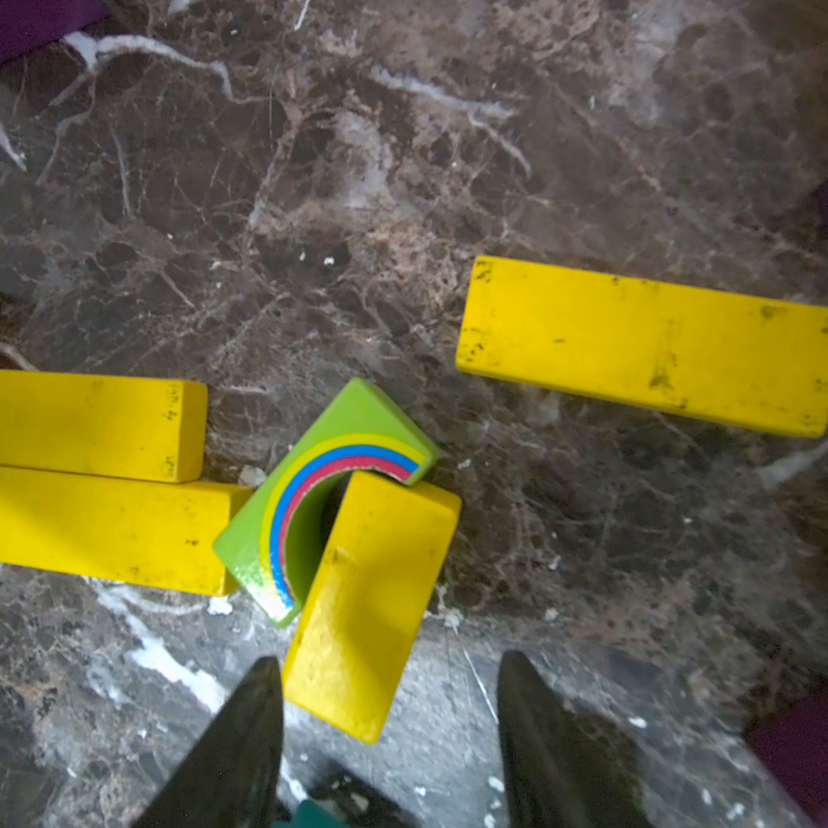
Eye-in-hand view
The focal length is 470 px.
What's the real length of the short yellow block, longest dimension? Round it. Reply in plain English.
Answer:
In real life, the short yellow block is about 0.06 meters long.
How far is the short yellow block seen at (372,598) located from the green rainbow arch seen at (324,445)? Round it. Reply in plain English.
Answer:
A string stretched from the short yellow block to the green rainbow arch would measure 0.04 meters.
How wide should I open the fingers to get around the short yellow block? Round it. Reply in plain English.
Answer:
To grasp the short yellow block, the gripper must open about 0.03 meters.
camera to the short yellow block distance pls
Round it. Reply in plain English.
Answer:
From the lens, the short yellow block is about 0.12 meters away.
